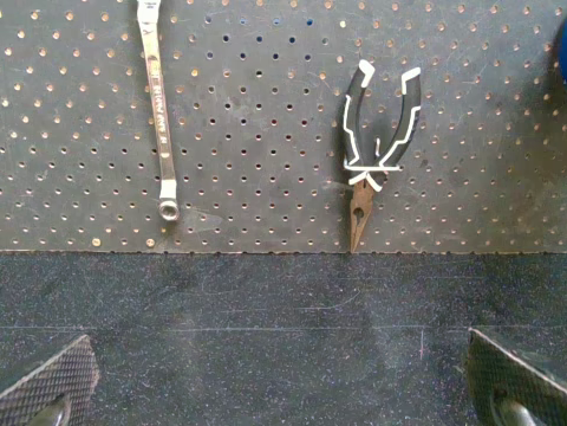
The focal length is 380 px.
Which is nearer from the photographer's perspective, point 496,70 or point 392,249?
point 496,70

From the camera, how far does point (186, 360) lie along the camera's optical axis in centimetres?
26.7

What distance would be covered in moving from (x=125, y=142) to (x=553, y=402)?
327 millimetres

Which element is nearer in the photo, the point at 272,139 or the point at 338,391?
the point at 338,391

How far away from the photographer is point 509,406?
0.245 feet

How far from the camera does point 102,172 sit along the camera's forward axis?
33.2 centimetres

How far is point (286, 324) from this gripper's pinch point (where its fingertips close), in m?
0.212

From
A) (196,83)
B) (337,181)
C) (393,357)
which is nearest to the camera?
(393,357)

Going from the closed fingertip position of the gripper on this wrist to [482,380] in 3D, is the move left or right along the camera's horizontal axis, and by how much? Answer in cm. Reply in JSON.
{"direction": "right", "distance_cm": 4.7}

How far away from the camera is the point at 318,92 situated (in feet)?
1.037

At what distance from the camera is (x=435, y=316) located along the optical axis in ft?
1.042

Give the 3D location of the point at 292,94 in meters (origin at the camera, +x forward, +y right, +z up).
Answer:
(0.315, 0.007, 0.097)

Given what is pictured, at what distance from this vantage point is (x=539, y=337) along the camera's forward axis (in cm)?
30.3

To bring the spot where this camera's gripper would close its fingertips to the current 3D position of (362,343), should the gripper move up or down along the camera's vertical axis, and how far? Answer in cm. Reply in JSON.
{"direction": "down", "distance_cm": 6.2}

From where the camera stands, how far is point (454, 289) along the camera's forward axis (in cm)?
34.7

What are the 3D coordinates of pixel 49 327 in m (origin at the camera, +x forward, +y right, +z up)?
(0.286, -0.180, -0.088)

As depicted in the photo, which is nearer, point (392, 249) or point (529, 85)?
point (529, 85)

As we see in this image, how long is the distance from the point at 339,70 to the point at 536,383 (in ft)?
0.921

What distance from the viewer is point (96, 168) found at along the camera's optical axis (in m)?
0.331

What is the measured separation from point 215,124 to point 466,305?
10.31 inches

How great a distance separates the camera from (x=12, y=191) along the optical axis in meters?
0.334

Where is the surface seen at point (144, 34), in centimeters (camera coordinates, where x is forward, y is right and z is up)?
(27.6, -10.2, 13.0)

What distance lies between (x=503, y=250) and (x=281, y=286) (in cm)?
23.6

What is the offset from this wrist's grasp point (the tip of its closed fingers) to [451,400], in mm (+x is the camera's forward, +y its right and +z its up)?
(156, 113, -86)

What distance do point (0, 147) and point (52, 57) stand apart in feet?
0.308

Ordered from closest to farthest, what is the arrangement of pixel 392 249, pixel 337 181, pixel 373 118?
pixel 373 118, pixel 337 181, pixel 392 249

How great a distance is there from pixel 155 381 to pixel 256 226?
0.536ft
